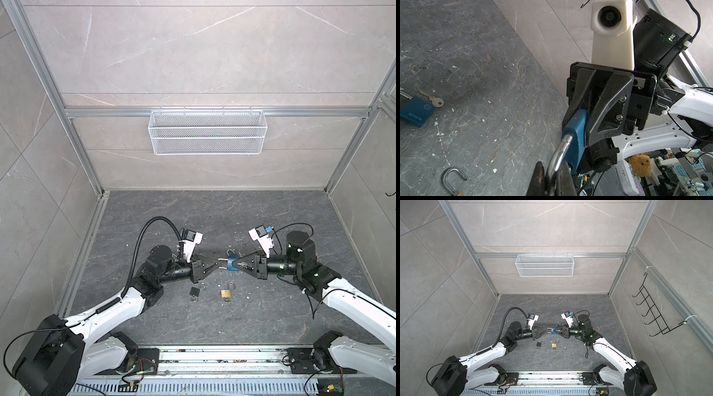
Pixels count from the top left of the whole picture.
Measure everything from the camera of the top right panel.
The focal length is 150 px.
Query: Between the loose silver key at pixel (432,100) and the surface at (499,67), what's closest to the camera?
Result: the loose silver key at pixel (432,100)
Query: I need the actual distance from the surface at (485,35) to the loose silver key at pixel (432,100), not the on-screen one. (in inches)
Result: 11.1 in
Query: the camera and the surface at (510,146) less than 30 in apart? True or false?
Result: true
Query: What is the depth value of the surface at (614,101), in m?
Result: 0.143 m
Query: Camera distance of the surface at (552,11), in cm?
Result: 63.9 cm
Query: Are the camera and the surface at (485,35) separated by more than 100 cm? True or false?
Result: false
